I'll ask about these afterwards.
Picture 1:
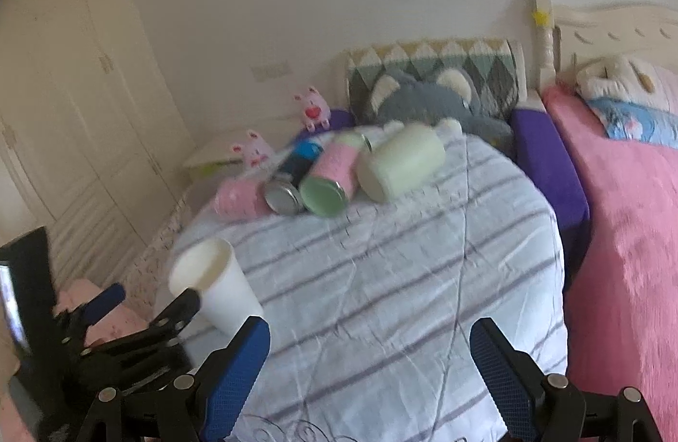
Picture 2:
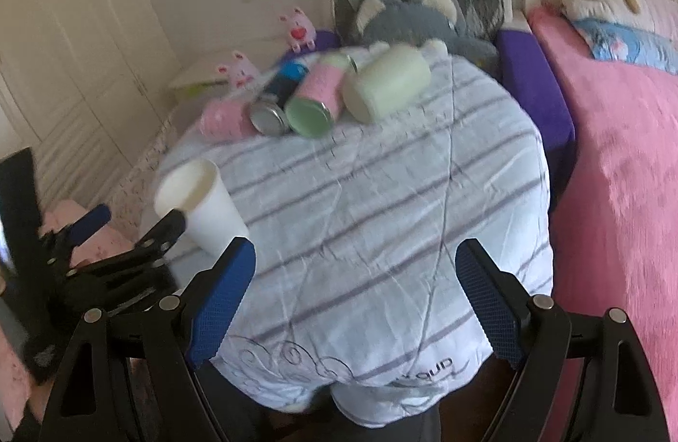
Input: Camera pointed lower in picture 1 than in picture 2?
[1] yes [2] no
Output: 2
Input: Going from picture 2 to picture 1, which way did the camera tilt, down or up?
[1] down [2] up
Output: 2
